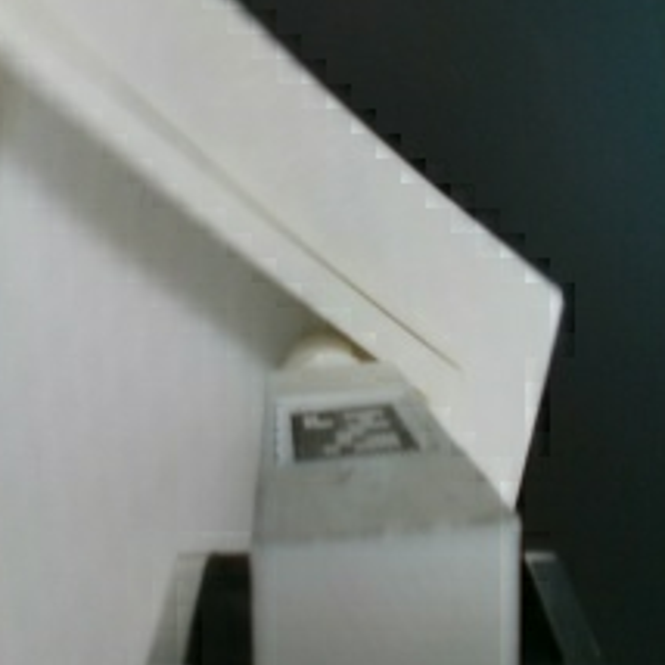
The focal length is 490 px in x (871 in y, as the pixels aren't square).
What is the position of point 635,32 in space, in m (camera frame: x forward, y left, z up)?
(0.151, -0.093, 0.052)

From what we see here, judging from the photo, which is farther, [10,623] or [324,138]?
[10,623]

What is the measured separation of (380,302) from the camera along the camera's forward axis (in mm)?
118

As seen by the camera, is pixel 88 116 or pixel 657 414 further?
pixel 657 414

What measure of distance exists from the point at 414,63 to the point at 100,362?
10.2 cm

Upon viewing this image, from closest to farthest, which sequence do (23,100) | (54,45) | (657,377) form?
(54,45) → (23,100) → (657,377)

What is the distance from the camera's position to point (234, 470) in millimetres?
143

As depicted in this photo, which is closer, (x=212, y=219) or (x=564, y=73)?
(x=212, y=219)

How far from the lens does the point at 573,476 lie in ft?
0.513

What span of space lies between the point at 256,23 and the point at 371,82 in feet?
0.112

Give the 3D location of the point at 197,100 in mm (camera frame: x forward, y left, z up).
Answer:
(111, 31, 29)

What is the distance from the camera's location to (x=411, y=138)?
14.6 centimetres

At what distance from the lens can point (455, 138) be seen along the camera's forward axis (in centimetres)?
14.7

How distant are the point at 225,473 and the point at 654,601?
0.460 feet

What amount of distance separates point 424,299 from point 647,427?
0.091 metres

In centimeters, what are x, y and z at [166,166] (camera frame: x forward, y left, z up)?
(11.1, 3.8, 2.1)

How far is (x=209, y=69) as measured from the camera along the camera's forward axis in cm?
11.1

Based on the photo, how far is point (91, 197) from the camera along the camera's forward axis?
0.442 ft

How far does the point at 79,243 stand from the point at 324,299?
71mm

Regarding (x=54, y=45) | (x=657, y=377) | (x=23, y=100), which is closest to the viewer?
(x=54, y=45)

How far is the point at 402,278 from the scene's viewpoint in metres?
0.118

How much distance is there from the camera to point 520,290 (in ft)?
0.398
